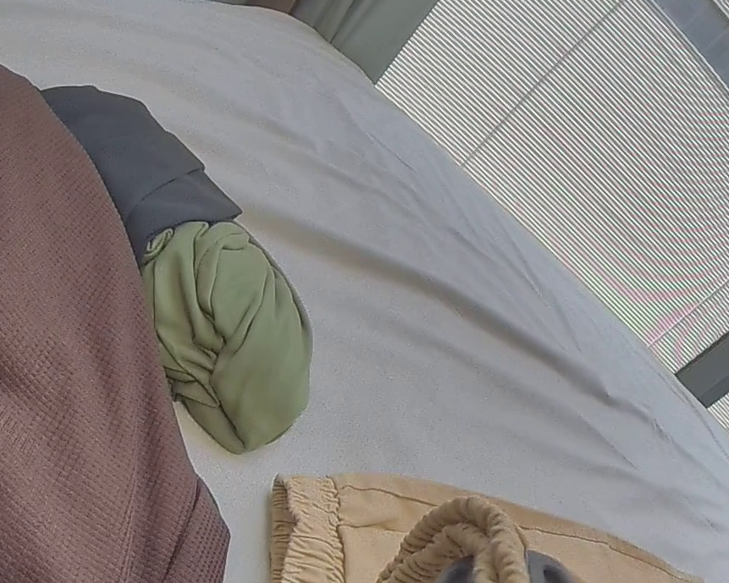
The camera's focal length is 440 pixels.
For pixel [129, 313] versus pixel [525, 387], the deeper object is pixel [525, 387].
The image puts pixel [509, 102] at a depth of 107 cm.
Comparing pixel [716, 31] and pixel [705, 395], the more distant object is pixel [705, 395].
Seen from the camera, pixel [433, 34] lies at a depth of 106 cm.
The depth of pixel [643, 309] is 116 cm.
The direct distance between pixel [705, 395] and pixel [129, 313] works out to 148 cm.
